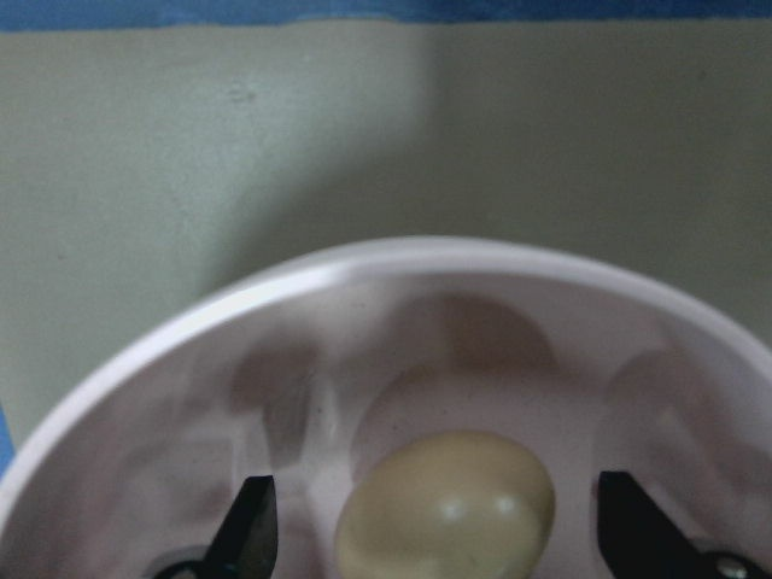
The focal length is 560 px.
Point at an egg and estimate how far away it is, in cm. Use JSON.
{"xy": [456, 506], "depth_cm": 13.0}
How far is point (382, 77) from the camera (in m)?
0.132
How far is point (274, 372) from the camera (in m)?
0.149
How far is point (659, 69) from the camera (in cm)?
13.4
